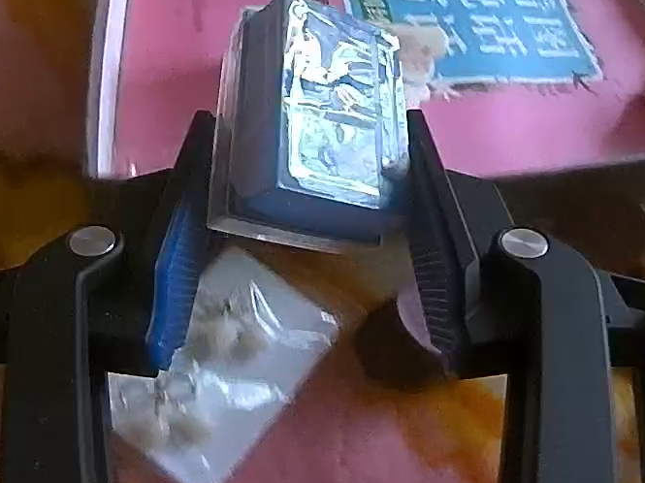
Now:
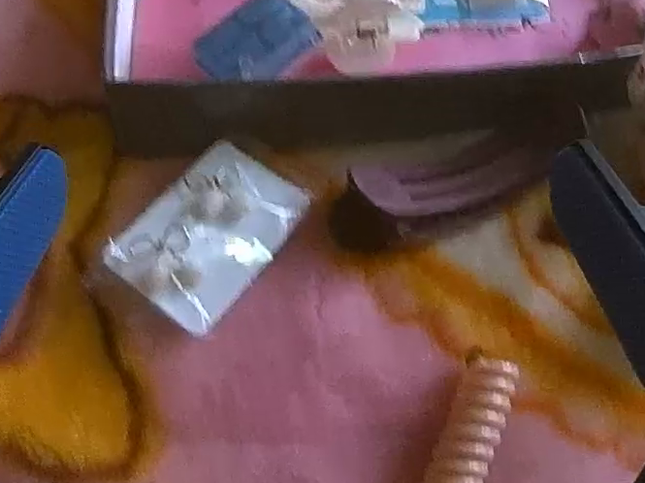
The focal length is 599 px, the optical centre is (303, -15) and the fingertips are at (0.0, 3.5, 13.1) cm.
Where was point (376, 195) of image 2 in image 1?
[419, 330]
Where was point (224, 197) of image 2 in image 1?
[237, 327]
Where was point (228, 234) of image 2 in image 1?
[241, 377]
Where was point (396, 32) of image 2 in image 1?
[437, 88]
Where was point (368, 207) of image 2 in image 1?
[410, 345]
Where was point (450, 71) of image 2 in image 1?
[514, 170]
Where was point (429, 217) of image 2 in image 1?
[475, 348]
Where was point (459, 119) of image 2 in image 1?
[508, 213]
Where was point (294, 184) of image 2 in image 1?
[317, 305]
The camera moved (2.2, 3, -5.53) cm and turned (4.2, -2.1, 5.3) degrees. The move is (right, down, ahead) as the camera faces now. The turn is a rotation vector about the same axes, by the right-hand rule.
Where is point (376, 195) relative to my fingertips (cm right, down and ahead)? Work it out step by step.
In image 1: (419, 330)
Lens distortion: too large to triangulate
Depth ≈ 18.3 cm
Right of the camera ≈ 2.4 cm
Down from the camera ≈ 6.7 cm
From the fingertips = (right, down, depth) - fingertips = (2.4, 6.7, 18.3) - (0.0, 3.5, 13.1) = (2.4, 3.2, 5.2) cm
If I closed now, would that point be between the fingertips? no
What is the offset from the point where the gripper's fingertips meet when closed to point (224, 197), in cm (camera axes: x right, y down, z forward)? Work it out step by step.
In image 1: (237, 327)
Lens distortion: too large to triangulate
Depth ≈ 18.5 cm
Right of the camera ≈ -2.6 cm
Down from the camera ≈ 6.9 cm
From the fingertips = (right, down, depth) - fingertips = (-2.6, 6.9, 18.5) - (0.0, 3.5, 13.1) = (-2.6, 3.4, 5.4) cm
If I closed now, would that point be between the fingertips? no
